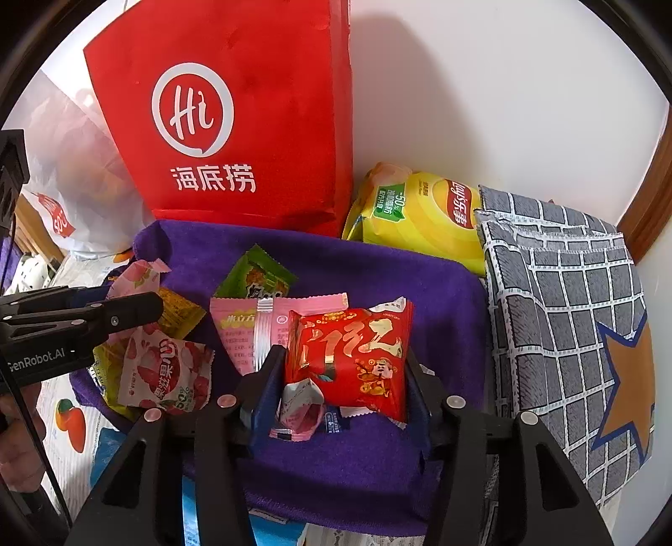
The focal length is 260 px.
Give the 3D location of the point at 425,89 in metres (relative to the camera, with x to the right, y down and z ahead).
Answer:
(0.085, -0.197, 0.195)

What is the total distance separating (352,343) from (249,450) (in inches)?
2.05

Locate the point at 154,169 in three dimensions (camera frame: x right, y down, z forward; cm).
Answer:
(-17.8, -11.2, 18.2)

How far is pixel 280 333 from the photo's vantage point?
0.128m

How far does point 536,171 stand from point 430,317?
0.243 metres

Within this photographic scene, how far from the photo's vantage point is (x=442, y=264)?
0.659 feet

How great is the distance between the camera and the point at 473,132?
220 millimetres

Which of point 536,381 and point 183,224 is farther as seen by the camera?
point 183,224

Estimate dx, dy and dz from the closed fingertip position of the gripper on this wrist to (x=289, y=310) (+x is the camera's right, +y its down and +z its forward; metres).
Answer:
(-0.028, -0.024, 0.004)

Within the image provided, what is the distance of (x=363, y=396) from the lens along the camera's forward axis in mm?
87

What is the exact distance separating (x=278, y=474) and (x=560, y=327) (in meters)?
0.261

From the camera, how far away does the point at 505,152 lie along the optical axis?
22.7 centimetres

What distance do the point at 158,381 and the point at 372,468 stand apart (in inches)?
6.22

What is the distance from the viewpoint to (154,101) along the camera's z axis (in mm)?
122

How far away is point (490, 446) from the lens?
0.060 m

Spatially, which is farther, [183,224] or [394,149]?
[394,149]

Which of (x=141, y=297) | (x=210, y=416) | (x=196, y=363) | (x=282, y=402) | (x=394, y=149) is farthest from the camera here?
(x=394, y=149)

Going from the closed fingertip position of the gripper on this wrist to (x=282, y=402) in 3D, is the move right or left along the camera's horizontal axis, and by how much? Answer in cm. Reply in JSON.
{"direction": "left", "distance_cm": 2.4}

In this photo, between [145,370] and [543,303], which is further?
[543,303]

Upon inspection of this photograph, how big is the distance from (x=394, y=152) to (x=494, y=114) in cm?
12.7

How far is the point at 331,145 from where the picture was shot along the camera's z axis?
150 mm

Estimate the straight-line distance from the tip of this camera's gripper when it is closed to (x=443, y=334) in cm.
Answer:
9.3

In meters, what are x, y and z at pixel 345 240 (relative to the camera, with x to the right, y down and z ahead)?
(0.004, -0.038, 0.215)

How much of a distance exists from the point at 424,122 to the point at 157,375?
33.2cm

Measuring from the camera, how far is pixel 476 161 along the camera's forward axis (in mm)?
247

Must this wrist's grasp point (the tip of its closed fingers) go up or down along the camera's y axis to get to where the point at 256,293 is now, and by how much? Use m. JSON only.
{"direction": "up", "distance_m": 0.031}

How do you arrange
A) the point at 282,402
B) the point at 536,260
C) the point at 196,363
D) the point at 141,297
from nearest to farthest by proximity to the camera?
the point at 282,402 < the point at 141,297 < the point at 196,363 < the point at 536,260
